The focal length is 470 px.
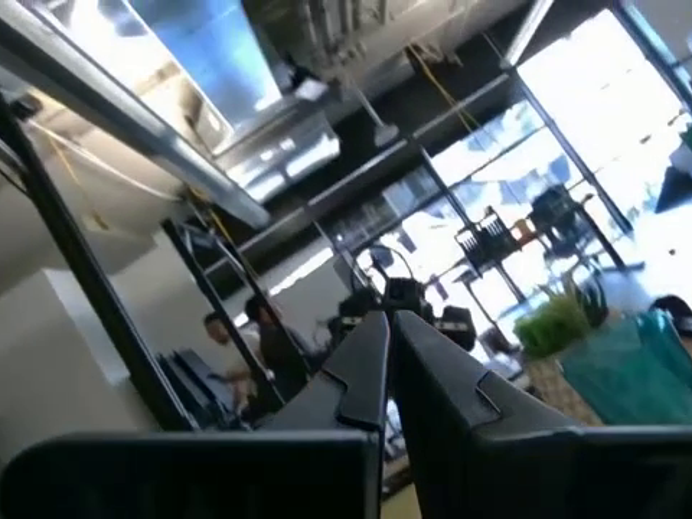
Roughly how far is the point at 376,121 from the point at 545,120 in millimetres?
1477

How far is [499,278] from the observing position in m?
4.024

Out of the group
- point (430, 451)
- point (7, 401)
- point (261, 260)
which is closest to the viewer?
point (430, 451)

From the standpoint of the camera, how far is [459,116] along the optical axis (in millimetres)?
4073

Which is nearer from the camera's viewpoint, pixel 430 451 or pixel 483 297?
pixel 430 451

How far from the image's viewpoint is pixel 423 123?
4065 millimetres

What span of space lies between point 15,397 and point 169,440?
3.986 meters

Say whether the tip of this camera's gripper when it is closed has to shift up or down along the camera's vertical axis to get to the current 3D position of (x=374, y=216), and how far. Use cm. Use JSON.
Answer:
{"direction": "up", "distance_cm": 38.7}

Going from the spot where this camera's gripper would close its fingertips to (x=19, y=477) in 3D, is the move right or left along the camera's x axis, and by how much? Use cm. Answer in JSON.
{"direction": "left", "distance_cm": 3.7}

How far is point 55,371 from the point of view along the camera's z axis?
3.222 meters

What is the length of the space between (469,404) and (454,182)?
4.185 m

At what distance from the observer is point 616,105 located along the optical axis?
409.7cm

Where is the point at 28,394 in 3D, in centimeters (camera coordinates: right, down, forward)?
(-216.8, 92.0, 320.8)

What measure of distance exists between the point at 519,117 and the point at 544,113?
214 millimetres

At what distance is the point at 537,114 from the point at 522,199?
0.757 m

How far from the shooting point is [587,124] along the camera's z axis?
13.453ft

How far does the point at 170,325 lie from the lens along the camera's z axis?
3.798 metres

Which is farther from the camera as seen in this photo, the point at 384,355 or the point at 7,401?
the point at 7,401

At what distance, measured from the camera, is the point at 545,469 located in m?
0.043

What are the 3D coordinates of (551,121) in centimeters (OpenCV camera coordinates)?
(179.1, -120.0, 407.0)

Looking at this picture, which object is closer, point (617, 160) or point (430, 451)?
point (430, 451)

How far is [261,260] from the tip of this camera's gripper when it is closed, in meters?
4.002

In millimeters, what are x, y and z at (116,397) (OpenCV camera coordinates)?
(-1564, 937, 3204)

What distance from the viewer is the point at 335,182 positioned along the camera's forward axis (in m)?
4.082

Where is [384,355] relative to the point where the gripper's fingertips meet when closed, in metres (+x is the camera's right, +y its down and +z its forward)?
(-0.005, -0.002, -0.026)

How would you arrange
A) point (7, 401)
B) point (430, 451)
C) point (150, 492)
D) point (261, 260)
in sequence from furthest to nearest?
point (261, 260), point (7, 401), point (430, 451), point (150, 492)

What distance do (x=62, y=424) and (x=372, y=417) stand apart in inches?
150.99
